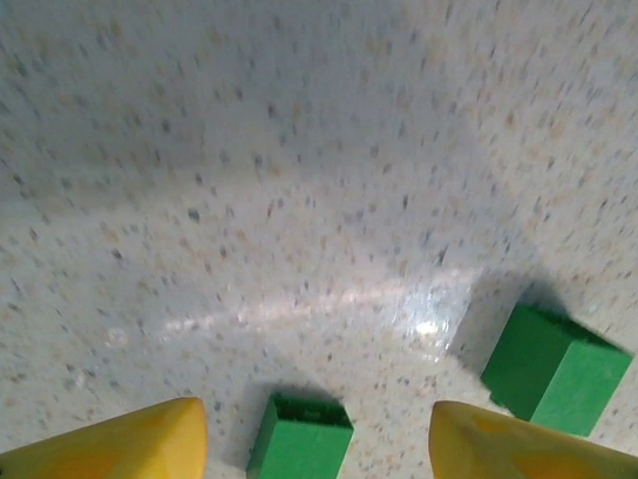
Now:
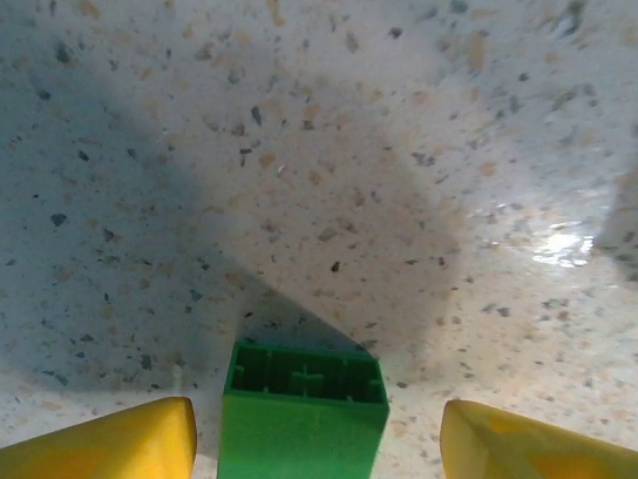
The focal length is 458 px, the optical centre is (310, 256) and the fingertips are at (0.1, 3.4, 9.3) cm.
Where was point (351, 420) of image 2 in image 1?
[335, 437]
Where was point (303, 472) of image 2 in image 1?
[306, 469]
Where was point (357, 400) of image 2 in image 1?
[339, 426]
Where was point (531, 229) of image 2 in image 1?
[421, 342]
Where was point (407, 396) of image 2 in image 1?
[356, 427]
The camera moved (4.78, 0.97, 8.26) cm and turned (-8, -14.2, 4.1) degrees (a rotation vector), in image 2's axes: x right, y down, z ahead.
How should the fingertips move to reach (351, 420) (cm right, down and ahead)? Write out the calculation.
Match in image 1: (335, 437)
Lens distortion: small
Corrected for the turn = (335, 437) rotated by (8, 14.2, -4.1) degrees = (460, 367)
Disparity in x = 460 - 351 = 109 px
Pixels from centre = 460 - 310 = 150 px
Depth = (focal length * move right - pixels from centre * move ahead) / disparity = (458 * 4.78 - 150 * 8.26) / 109 = (2189.24 - 1239) / 109 = 950.24 / 109 = 8.7 cm
Right of the camera = (x - centre x) * depth / focal length = (351 - 310) * 8.7 / 458 = 0.8 cm
Down from the camera = (y - centre y) * depth / focal length = (420 - 256) * 8.7 / 458 = 3.1 cm
From the fingertips = (right, down, depth) - fingertips = (0.8, 3.1, 8.7) - (0.1, 3.4, 9.3) = (0.7, -0.3, -0.6) cm
Between the fingers? yes
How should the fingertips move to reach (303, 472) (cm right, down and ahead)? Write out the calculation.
Match in image 1: (306, 469)
Lens distortion: small
Corrected for the turn = (306, 469) rotated by (8, 14.2, -4.1) degrees = (432, 396)
Disparity in x = 432 - 303 = 129 px
Pixels from centre = 432 - 310 = 122 px
Depth = (focal length * move right - pixels from centre * move ahead) / disparity = (458 * 4.78 - 122 * 8.26) / 129 = (2189.24 - 1007.72) / 129 = 1181.52 / 129 = 9.2 cm
Right of the camera = (x - centre x) * depth / focal length = (303 - 310) * 9.2 / 458 = -0.1 cm
Down from the camera = (y - centre y) * depth / focal length = (472 - 256) * 9.2 / 458 = 4.3 cm
From the fingertips = (right, down, depth) - fingertips = (-0.1, 4.3, 9.2) - (0.1, 3.4, 9.3) = (-0.2, 0.9, -0.1) cm
Between the fingers? yes
